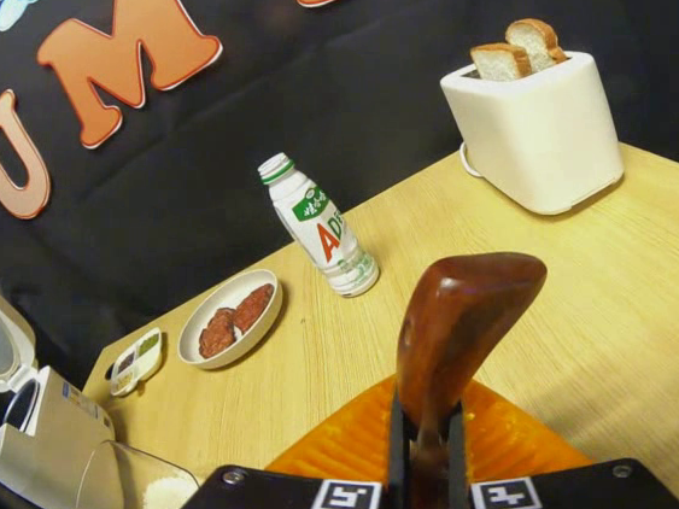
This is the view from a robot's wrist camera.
Relative to the camera, the spot at (311,446) sits at a depth of 10.0cm.
Relative to the camera, the spot at (616,161) sits at a depth of 29.9cm.
Taking depth into account, the spot at (571,274) and the spot at (262,352) are 37.0cm apart.
